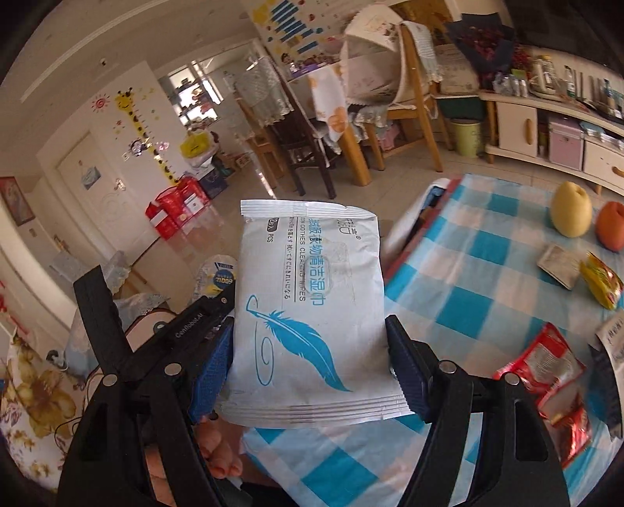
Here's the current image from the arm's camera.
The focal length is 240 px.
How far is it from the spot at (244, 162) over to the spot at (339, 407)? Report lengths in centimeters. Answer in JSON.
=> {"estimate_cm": 369.6}
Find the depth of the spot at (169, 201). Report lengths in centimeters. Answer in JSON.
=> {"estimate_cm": 243.5}
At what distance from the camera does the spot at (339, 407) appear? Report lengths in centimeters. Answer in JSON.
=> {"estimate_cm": 9.5}
